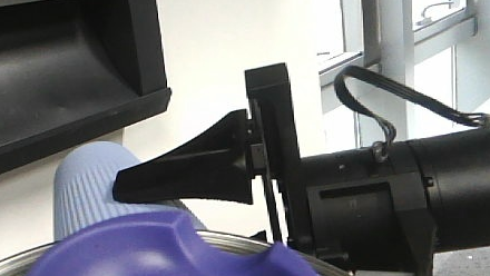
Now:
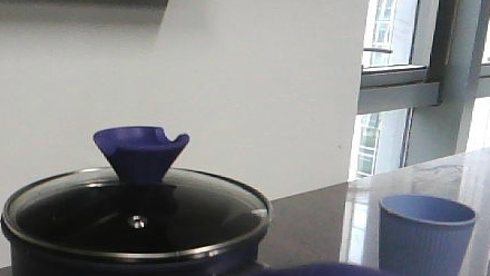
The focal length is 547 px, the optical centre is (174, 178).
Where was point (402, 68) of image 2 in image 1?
[340, 60]
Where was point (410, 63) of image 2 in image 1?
[345, 51]
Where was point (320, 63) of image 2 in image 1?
hidden
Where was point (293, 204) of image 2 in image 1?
out of view
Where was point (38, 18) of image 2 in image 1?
out of view
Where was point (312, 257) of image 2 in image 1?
out of view
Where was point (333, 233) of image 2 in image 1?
out of view
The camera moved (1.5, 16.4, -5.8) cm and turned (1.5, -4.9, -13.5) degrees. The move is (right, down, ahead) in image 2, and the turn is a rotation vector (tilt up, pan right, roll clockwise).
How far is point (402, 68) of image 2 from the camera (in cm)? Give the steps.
In image 1: (340, 60)
Lens distortion: small
With the camera's turn undone = (340, 60) rotated by (-1.5, 4.9, 13.5) degrees = (414, 120)
Parallax in y = 120 - 68 = 52 px
Pixels from centre = 120 - 178 = -58 px
Depth = (focal length * move down - pixels from centre * move ahead) / parallax = (547 * 16.4 - (-58) * (-5.8)) / 52 = (8970.8 - 336.4) / 52 = 8634.4 / 52 = 166.0 cm
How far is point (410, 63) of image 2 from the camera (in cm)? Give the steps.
In image 1: (345, 51)
Lens distortion: small
With the camera's turn undone = (345, 51) rotated by (-1.5, 4.9, 13.5) degrees = (421, 112)
Parallax in y = 112 - 63 = 49 px
Pixels from centre = 112 - 178 = -66 px
Depth = (focal length * move down - pixels from centre * move ahead) / parallax = (547 * 16.4 - (-66) * (-5.8)) / 49 = (8970.8 - 382.8) / 49 = 8588 / 49 = 175.3 cm
